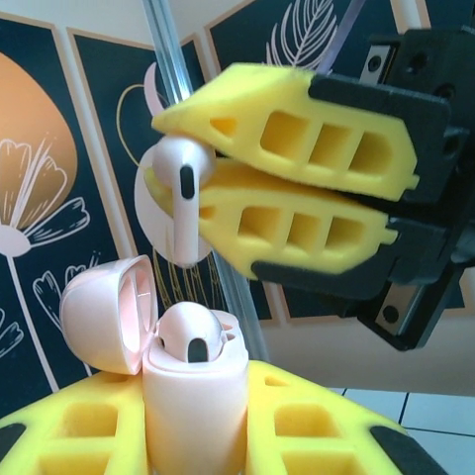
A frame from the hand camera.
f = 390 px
Assess: is the seated earbud seen at <192, 336> narrow enough for a finger spread of 3 cm?
=> Yes
Assuming the seated earbud seen at <192, 336> stays put, should the pale pink earbud seen at <184, 163> be carried down or up in the picture to reach it?
=> down
